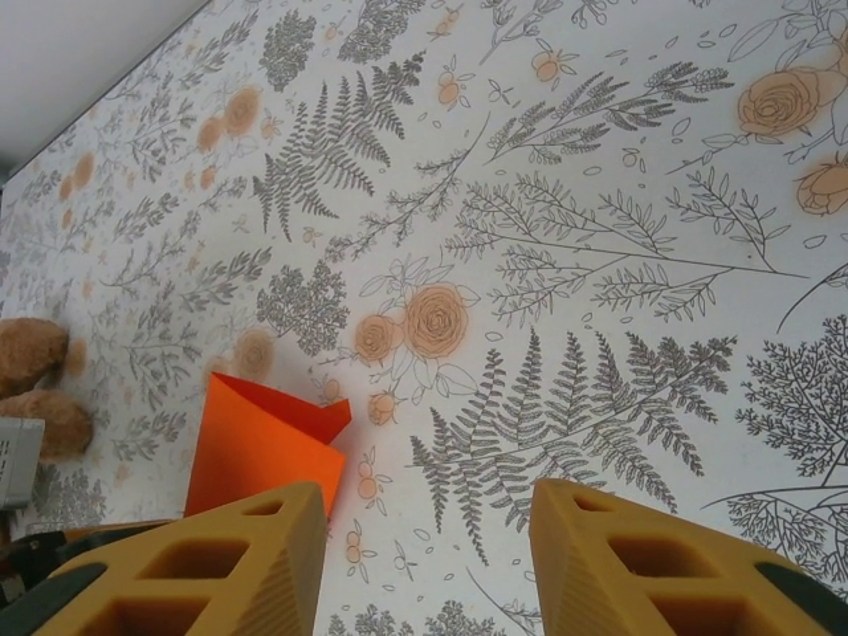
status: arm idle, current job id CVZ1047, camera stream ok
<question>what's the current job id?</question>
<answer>CVZ1047</answer>
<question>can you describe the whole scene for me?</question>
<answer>a yellow gripper with two fingers is over a pale surface printed with ferns, leafy sprigs and peach flowers. a folded piece of orange paper sits near the left finger. at the left edge there are two brown fuzzy things and part of a grey object.</answer>
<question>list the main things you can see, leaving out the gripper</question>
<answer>folded orange paper, two brown fuzzy things, a grey object, patterned cloth</answer>
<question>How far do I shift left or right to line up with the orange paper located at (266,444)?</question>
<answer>Should be 8.7 centimetres left.</answer>
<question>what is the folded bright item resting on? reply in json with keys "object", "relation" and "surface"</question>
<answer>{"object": "folded orange paper", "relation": "on", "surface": "white cloth with a plant and flower print"}</answer>
